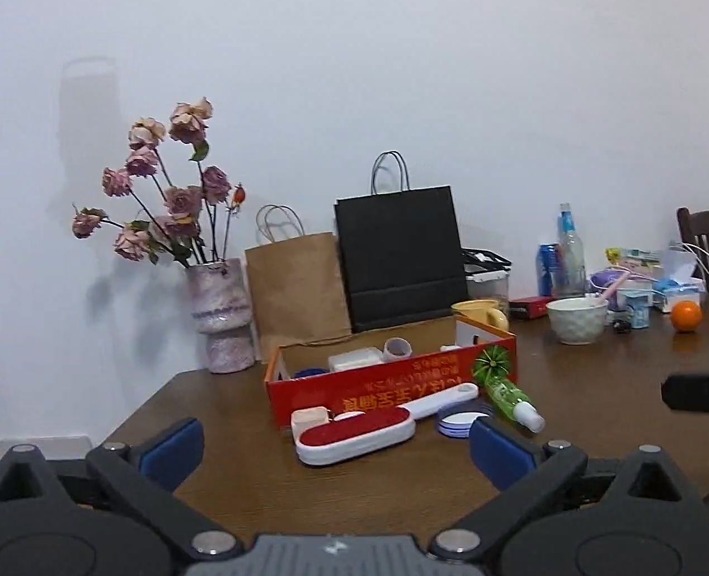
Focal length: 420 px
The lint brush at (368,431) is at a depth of 41.0 cm.
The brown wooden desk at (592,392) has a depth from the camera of 44.9 cm.
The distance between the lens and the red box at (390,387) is 49.9 cm.
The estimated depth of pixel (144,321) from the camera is 94.2 cm.
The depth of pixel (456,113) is 96.8 cm.
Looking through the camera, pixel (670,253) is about 79.6 cm away.
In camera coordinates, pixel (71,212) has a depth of 90.3 cm.
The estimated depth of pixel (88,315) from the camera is 92.6 cm.
